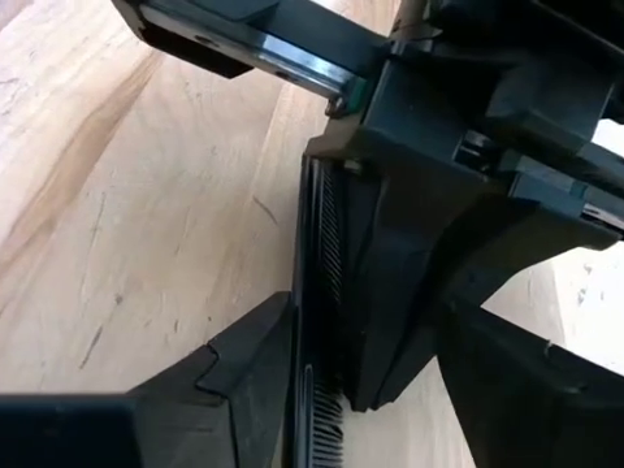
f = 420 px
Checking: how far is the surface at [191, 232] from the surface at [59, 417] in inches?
3.5
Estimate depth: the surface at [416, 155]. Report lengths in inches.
3.6
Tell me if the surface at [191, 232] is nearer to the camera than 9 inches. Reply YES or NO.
YES
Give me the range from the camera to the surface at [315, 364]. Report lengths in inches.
4.3
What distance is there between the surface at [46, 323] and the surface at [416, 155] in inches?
3.4
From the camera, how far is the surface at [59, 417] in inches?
1.4
